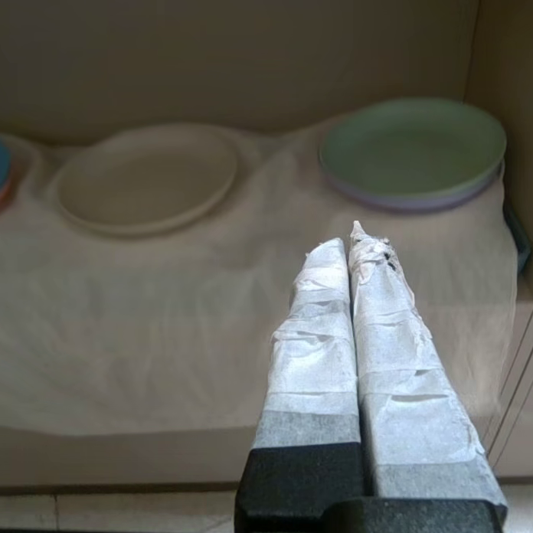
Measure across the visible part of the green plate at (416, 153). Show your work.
Real size ≈ 19.1 cm
Endpoints: (319, 153), (503, 153)
Apparent size = 503 − 319 = 184 px
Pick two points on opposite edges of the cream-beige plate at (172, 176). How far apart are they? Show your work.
Real size ≈ 20.0 cm
Endpoints: (56, 196), (237, 166)
Apparent size = √((237 − 56)² + (196 − 166)²) = 183 px
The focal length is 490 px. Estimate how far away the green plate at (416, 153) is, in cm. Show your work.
Distance = focal length × real size / apparent size = 490 × 19.1 / 184 = 50.9 cm
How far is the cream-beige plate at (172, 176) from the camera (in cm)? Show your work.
Distance = focal length × real size / apparent size = 490 × 20.0 / 183 = 53.6 cm
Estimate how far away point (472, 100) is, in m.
0.654
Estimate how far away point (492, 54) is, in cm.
57.8
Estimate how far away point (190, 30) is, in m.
0.628
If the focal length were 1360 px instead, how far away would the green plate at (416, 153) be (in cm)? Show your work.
Distance = focal length × real size / apparent size = 1360 × 19.1 / 184 = 141.2 cm
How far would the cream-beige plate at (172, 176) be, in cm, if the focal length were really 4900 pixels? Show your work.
Distance = focal length × real size / apparent size = 4900 × 20.0 / 183 = 535.5 cm
